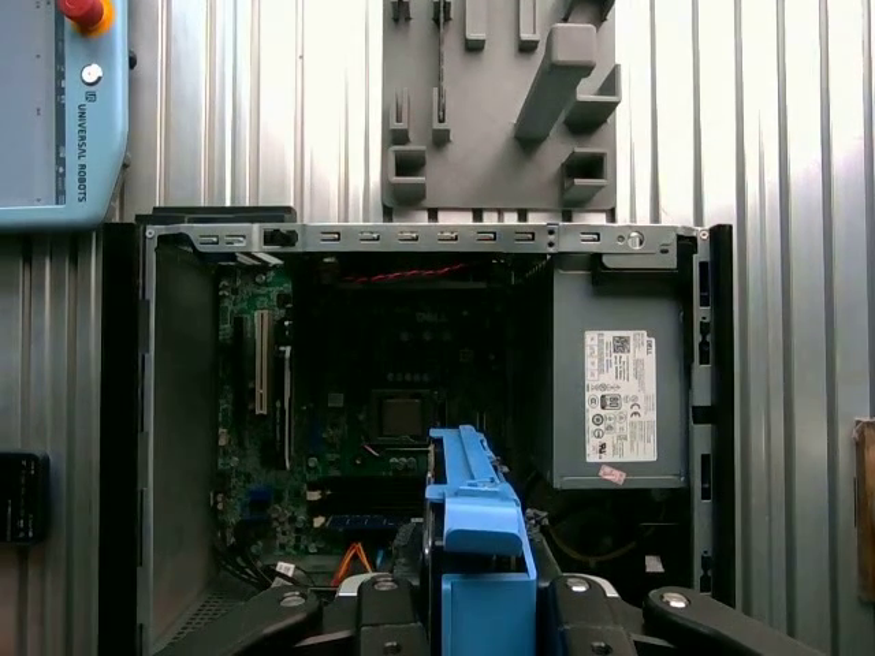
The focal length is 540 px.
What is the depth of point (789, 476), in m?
0.48
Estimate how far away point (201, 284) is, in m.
0.42
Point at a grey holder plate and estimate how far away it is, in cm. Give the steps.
Location: (496, 47)
Edges: (384, 105), (615, 105)
Apparent size = 615 - 384 = 231 px
True size ≈ 19.3 cm
Distance from the camera = focal length · true size / apparent size = 540 · 19.3 / 231 = 45.1 cm
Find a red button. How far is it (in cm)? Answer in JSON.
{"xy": [86, 21], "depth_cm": 42.4}
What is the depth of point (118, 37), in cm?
43.6
